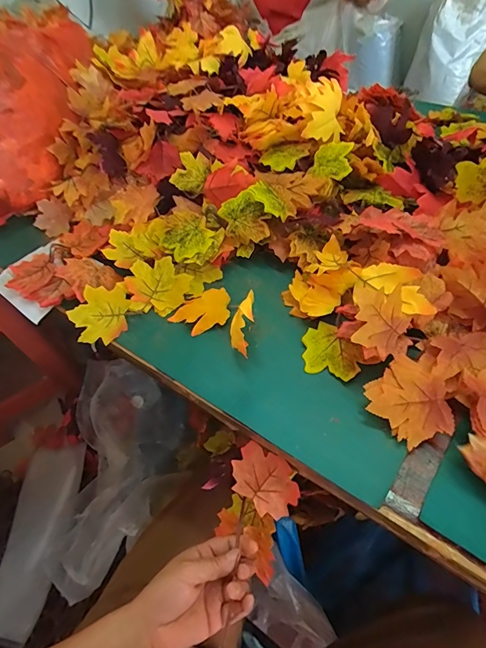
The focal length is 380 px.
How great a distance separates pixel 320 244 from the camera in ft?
1.868

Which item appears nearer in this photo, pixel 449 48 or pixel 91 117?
pixel 91 117

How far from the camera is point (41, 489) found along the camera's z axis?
1.000 m

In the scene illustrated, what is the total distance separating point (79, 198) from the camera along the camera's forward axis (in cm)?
67.3

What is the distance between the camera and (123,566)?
59.2cm

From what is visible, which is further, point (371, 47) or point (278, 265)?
point (371, 47)

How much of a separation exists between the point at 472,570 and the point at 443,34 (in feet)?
8.657

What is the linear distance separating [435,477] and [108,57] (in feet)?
3.599

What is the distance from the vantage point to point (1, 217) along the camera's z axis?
70.3cm

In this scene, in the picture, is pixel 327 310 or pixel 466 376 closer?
pixel 466 376

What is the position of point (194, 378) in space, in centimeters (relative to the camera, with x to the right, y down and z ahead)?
(-6.3, 7.1, 49.7)

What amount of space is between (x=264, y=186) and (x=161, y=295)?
22.7 centimetres

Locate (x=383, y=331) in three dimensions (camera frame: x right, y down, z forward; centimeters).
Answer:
(15.9, 0.8, 43.3)

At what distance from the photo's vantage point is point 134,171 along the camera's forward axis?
67.9cm

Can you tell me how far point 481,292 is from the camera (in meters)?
0.442

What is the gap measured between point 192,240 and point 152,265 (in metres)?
0.072

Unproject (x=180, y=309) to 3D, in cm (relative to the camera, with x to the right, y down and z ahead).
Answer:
(-9.0, -2.1, 55.0)

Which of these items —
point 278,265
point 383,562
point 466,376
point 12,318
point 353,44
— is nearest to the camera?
point 466,376

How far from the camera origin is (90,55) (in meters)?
0.859

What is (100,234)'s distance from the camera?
660 mm

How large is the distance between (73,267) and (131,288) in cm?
9.0

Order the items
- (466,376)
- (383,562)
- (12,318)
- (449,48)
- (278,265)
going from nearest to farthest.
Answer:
1. (466,376)
2. (278,265)
3. (383,562)
4. (12,318)
5. (449,48)

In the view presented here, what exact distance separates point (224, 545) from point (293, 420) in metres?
0.155
